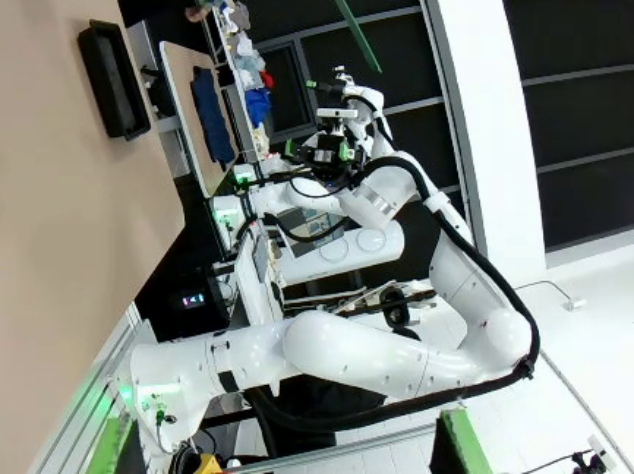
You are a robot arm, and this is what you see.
The point at x=220, y=274 is how far from the camera? 223 centimeters
How far apart are the point at x=221, y=160 and the point at x=220, y=274 in real space, point to point? 50 centimeters
What's the depth to the point at x=138, y=324? 98 centimeters
So how far away from us is the point at x=221, y=160 in this picture? 227 centimeters
